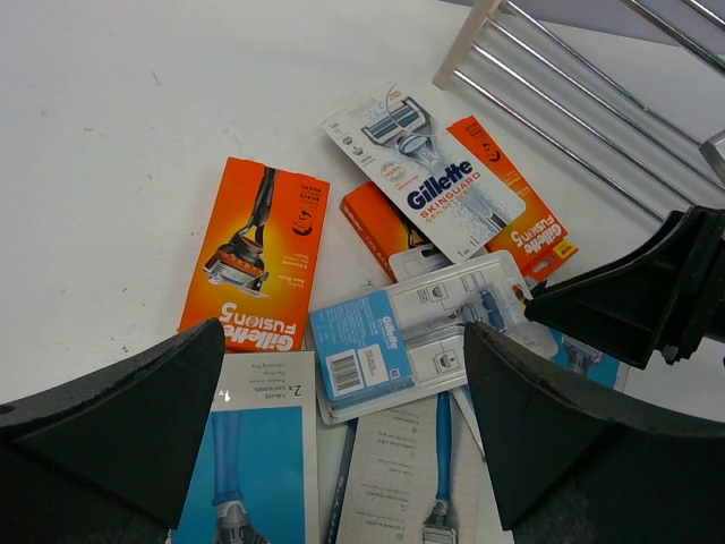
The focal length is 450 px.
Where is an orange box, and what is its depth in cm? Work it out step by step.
Pixel: (257, 257)
Edges: (202, 246), (313, 275)
Apparent size = √((313 − 202)² + (275 − 246)²) = 115 px
Real size ≈ 9.8 cm
Distance = focal length × real size ÷ apparent size = 450 × 9.8 ÷ 115 = 38.3 cm
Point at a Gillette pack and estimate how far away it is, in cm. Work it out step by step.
Pixel: (389, 345)
Edges: (406, 281), (441, 390)
Apparent size = √((441 − 406)² + (390 − 281)²) = 114 px
Real size ≈ 9.9 cm
Distance = focal length × real size ÷ apparent size = 450 × 9.9 ÷ 114 = 39.1 cm
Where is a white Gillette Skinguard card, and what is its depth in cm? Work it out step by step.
Pixel: (446, 192)
Edges: (360, 103), (493, 237)
Apparent size = √((493 − 360)² + (237 − 103)²) = 189 px
Real size ≈ 19.5 cm
Distance = focal length × real size ÷ apparent size = 450 × 19.5 ÷ 189 = 46.4 cm
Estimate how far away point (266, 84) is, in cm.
48.4
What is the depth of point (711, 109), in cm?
68.4
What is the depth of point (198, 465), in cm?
30.7
